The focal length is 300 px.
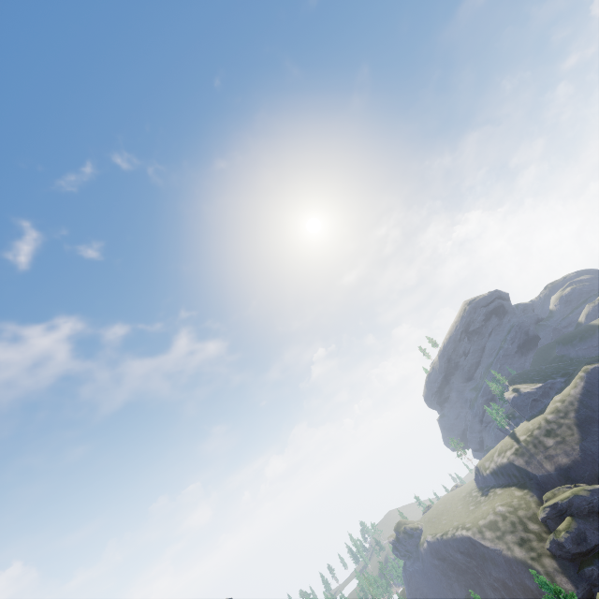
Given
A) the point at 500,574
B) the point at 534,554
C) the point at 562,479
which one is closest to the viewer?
the point at 534,554

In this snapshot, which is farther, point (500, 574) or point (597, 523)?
point (500, 574)

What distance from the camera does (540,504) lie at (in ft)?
244

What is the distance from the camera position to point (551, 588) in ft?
108

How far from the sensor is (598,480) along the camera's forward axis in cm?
6994

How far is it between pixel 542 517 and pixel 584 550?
29.8 feet

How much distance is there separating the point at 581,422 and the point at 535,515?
27.4 m

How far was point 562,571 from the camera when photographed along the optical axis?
60938mm

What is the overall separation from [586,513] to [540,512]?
8.63 meters

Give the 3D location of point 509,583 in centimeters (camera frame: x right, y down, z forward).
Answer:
(4757, 6432, 6781)

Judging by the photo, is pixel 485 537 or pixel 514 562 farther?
pixel 485 537

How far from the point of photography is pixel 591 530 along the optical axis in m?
60.9

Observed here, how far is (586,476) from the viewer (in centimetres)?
7119

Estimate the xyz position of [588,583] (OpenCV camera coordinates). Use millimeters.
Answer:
(55735, 54832, 57812)

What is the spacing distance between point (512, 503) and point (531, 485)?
7.06 meters

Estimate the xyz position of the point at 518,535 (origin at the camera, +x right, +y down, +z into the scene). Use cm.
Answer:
(5144, 5563, 7050)

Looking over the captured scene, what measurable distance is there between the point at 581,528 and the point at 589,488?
9.38m

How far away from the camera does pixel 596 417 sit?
3098 inches

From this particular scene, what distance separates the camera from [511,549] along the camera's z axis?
6894 cm

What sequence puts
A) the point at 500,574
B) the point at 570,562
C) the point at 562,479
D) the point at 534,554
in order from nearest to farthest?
the point at 570,562 < the point at 534,554 < the point at 500,574 < the point at 562,479

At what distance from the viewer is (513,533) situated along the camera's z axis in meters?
71.3

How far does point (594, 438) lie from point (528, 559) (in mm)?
34168

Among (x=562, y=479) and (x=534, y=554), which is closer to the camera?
(x=534, y=554)
